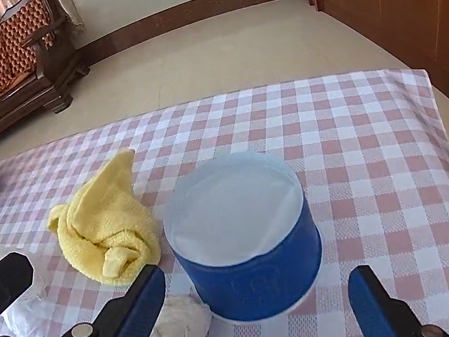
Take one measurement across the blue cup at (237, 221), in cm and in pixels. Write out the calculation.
True size: about 8.7 cm
Endpoints: (212, 159), (275, 314)
Size in the image = sqrt((275 - 212)^2 + (314 - 159)^2) = 167 px
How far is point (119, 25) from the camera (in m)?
2.019
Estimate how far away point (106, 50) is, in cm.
213.3
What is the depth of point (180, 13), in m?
2.069
